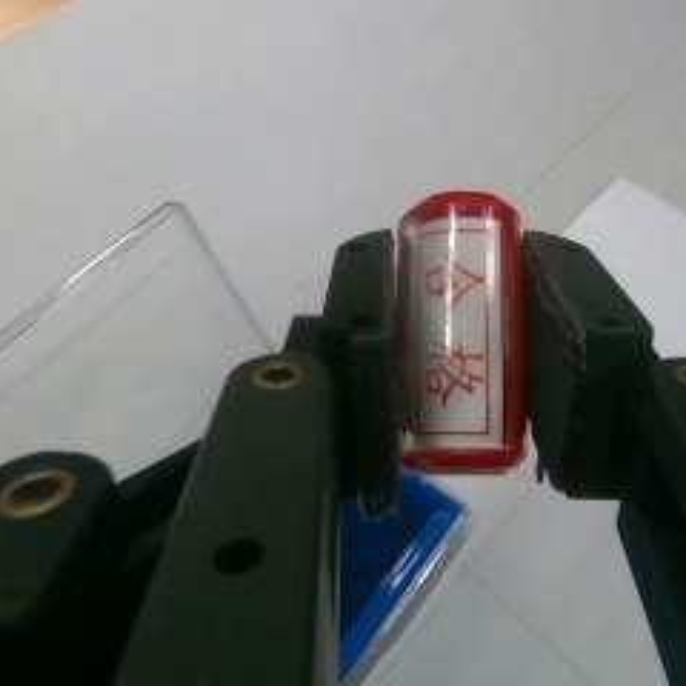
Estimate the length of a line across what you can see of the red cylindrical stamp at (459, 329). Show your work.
Real size ≈ 4.7 cm
Edges: (457, 192), (463, 469)
Size in pixels = √((463 - 457)² + (469 - 192)²) = 277 px
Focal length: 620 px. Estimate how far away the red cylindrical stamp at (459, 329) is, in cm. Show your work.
Depth = focal length × real size / size in pixels = 620 × 4.7 / 277 = 10.5 cm
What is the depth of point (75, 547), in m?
0.055
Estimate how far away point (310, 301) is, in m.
0.279
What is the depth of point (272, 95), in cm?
34.6
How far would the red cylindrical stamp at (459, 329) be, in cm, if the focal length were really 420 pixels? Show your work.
Depth = focal length × real size / size in pixels = 420 × 4.7 / 277 = 7.1 cm
